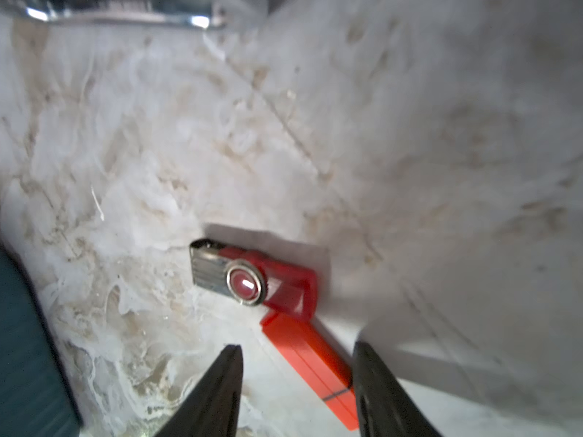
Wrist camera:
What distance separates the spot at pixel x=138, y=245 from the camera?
0.129 m

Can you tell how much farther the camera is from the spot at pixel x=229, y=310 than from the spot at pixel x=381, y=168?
0.044 m

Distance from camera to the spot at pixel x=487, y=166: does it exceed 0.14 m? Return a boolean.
False

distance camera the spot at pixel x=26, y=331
0.195 m

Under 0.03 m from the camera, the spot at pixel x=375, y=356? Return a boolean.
False

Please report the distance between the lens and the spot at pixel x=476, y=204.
0.065 m

